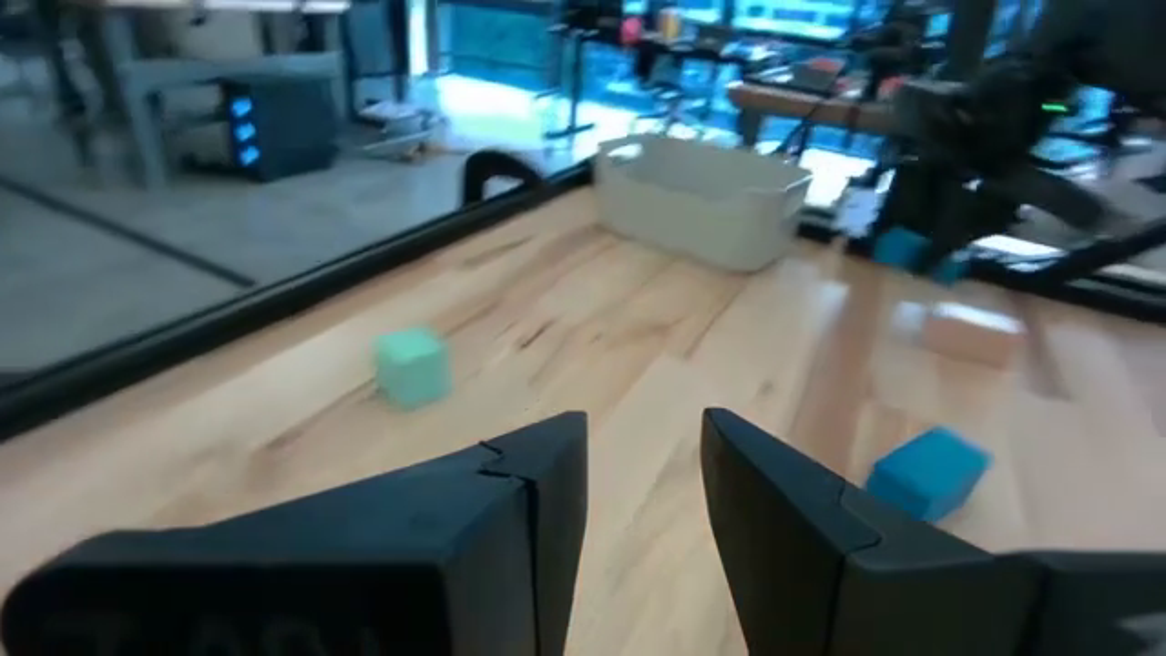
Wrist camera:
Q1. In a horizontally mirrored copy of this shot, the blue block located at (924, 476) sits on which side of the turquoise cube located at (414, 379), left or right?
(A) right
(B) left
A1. B

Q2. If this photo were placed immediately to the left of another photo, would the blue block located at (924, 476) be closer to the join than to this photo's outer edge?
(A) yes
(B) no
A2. A

